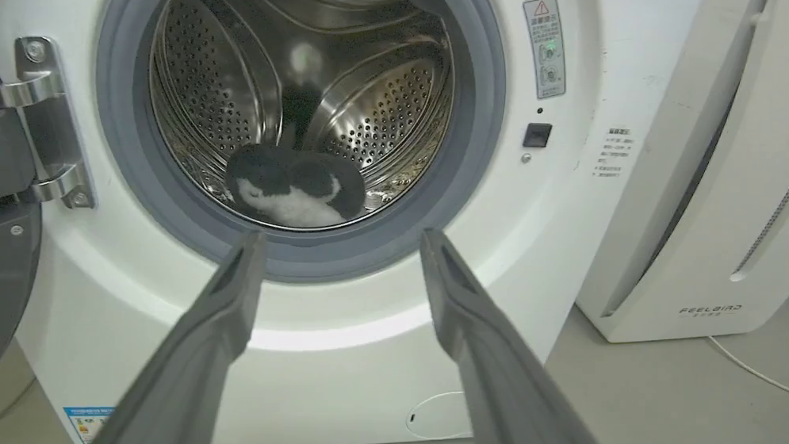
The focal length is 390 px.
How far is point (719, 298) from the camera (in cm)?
71.5
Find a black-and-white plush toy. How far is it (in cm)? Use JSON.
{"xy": [299, 187], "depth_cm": 46.9}
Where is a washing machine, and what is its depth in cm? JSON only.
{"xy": [73, 68], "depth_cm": 29.5}
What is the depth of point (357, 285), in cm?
42.6
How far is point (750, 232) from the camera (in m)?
0.624
